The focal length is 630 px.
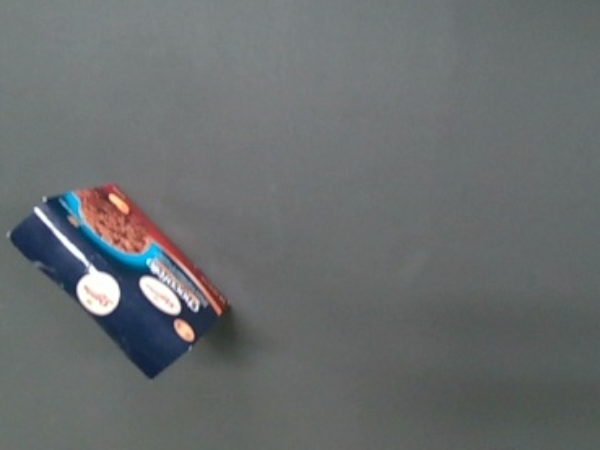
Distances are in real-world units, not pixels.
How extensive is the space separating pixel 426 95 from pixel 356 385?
9.40 inches

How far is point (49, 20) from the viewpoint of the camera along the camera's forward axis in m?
0.473

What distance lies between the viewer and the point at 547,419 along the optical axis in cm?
50.7

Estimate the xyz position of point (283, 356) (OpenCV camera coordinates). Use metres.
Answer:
(-0.013, 0.109, 0.517)

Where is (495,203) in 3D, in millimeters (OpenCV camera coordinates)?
(150, -16, 476)

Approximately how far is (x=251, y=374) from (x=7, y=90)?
0.287m

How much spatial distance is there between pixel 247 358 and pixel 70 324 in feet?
0.484

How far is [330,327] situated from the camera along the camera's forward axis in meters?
0.508

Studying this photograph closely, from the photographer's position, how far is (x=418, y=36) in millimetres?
450

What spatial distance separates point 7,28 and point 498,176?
1.238ft

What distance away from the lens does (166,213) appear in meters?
0.494

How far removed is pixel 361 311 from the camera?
19.78 inches

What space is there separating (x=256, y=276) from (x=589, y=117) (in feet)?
0.926

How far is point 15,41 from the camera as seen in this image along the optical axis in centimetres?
47.9

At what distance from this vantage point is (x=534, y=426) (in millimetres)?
508

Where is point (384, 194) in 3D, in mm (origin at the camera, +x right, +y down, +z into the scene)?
(65, -23, 480)

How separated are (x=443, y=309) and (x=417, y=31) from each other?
21.3 centimetres

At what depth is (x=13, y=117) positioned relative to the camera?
489mm
